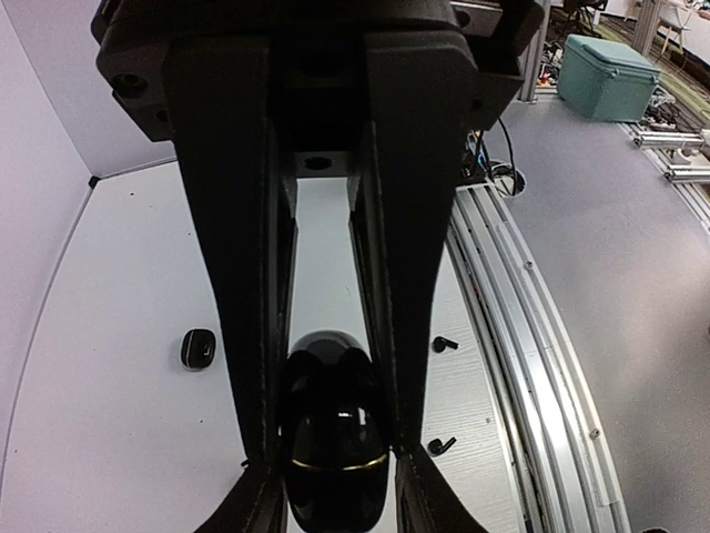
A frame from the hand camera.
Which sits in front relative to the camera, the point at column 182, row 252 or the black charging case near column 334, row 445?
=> The black charging case near column 334, row 445 is closer to the camera.
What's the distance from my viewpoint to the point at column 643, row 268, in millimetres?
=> Roughly 462 millimetres.
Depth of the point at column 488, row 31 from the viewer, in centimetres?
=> 7.4 centimetres.
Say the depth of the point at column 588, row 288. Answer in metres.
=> Close to 0.455 metres.
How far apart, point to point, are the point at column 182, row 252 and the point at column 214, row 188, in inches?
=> Somewhere around 22.4 inches.
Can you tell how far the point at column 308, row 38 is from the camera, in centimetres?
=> I'd estimate 5.9 centimetres.
